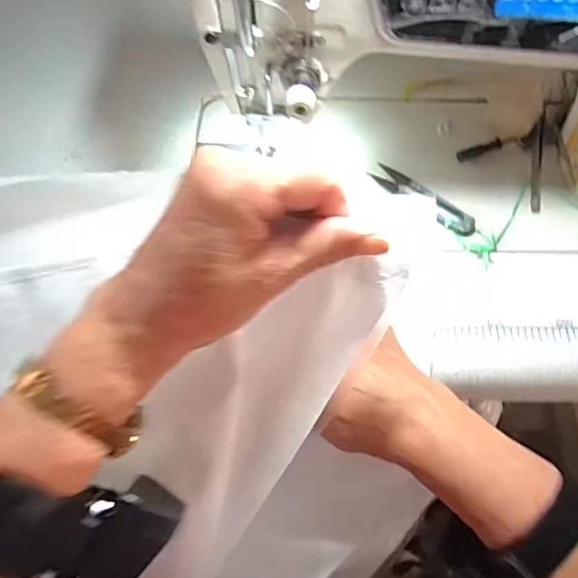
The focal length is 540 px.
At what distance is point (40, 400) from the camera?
22.4 centimetres

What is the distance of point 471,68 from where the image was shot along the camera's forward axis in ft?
1.649

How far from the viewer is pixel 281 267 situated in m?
0.222

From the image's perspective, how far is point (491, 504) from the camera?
26.2cm

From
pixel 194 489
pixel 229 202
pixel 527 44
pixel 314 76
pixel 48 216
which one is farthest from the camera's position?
pixel 48 216

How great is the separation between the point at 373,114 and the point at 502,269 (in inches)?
7.47

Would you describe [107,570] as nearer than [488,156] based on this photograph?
Yes

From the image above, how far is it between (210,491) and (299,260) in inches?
5.10

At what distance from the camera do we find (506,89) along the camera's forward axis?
1.572 feet

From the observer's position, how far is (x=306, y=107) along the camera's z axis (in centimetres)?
32.3

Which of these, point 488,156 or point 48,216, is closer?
point 48,216

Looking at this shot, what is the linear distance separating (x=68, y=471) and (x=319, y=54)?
0.264 meters

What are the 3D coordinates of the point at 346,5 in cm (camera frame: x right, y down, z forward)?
(3.2, -15.7, 30.3)

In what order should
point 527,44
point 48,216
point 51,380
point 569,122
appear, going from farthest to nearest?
1. point 569,122
2. point 48,216
3. point 527,44
4. point 51,380

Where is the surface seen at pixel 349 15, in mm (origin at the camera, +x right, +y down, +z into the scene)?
(35, -154, 307)

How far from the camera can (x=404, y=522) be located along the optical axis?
1.448ft

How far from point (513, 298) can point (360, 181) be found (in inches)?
6.05

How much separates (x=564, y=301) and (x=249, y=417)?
0.817 feet

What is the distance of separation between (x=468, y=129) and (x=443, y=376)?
0.758 feet

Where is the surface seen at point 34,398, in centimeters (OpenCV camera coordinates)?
(-10.1, 4.4, 22.5)

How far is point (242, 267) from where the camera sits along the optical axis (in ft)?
0.710

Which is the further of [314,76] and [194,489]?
[314,76]

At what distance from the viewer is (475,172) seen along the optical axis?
0.443m
